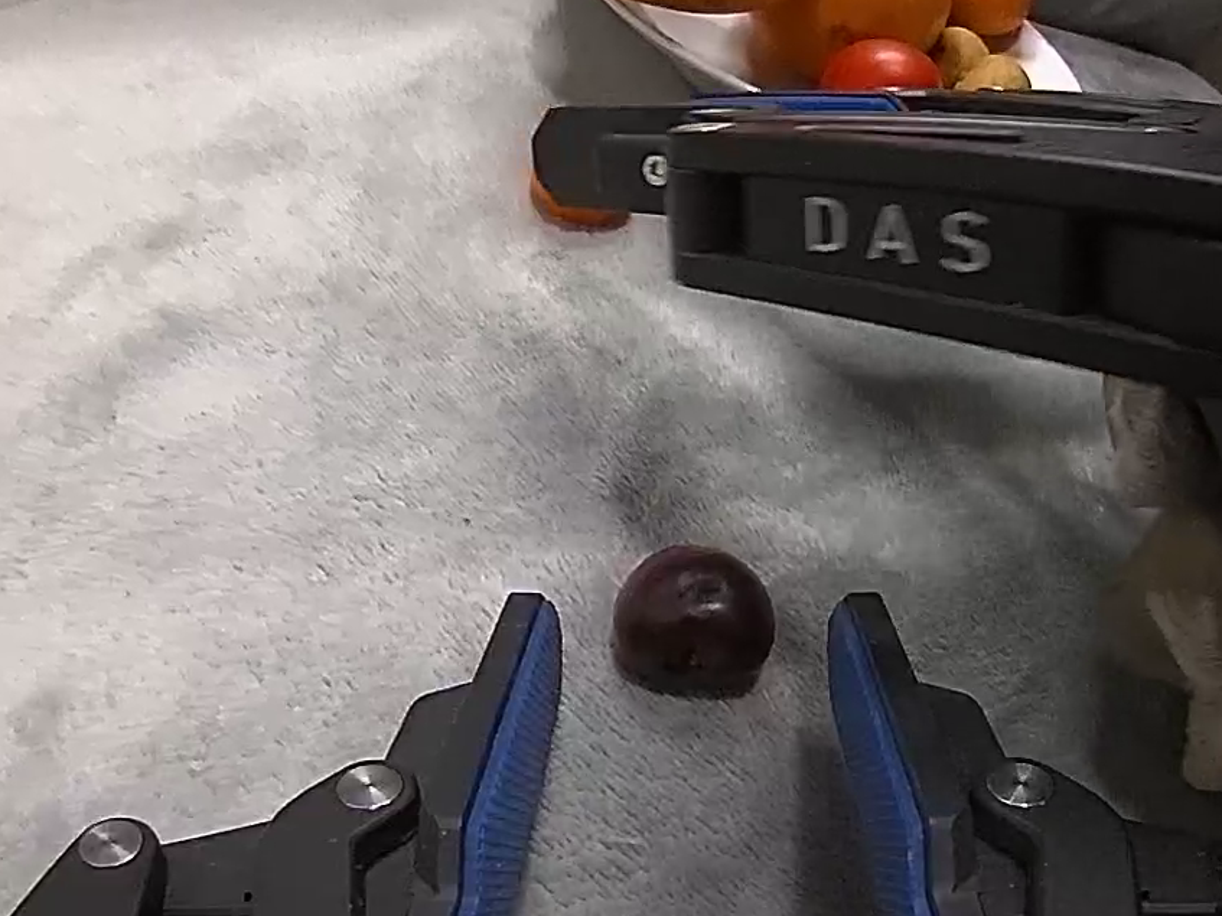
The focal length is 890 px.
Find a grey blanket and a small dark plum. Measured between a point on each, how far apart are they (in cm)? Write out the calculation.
Grey blanket: pixel (64, 370), depth ≈ 13.2 cm
Small dark plum: pixel (693, 619), depth ≈ 12.3 cm
Difference in the image plane ≈ 12.0 cm
Depth difference = 13.2 − 12.3 = 0.9 cm
Straight-line distance = √(difference in the image plane² + depth difference²) = √(12.0² + 0.9²) = 12.0 cm
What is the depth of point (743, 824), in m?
0.12
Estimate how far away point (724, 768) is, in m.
0.12
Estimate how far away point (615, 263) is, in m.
0.19
